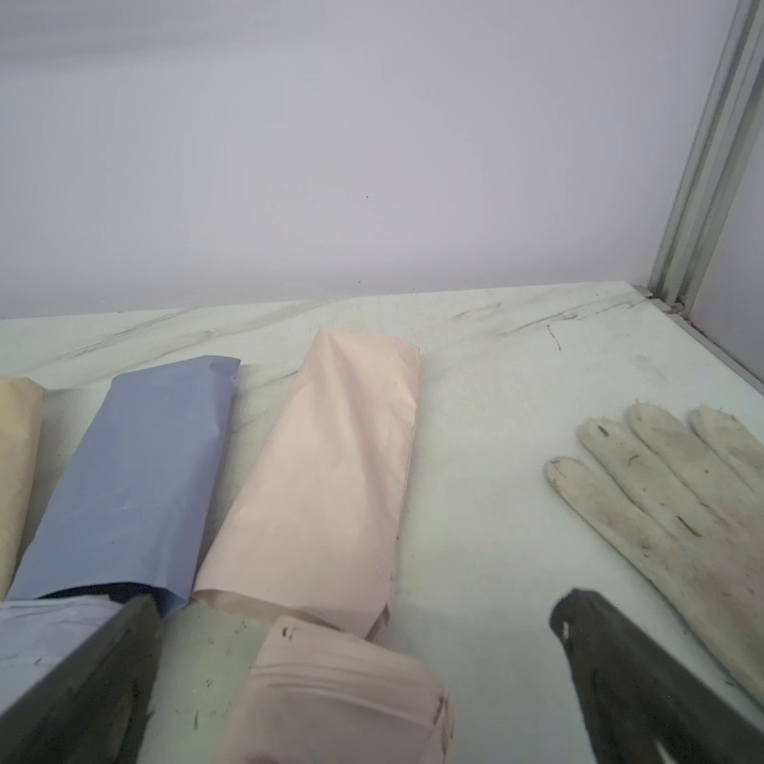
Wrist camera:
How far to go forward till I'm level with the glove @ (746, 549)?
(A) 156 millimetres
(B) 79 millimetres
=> (B)
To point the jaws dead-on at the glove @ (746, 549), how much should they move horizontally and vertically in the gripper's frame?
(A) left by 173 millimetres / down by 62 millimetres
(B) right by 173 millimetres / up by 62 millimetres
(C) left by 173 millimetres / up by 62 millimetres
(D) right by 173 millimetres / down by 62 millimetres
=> (D)
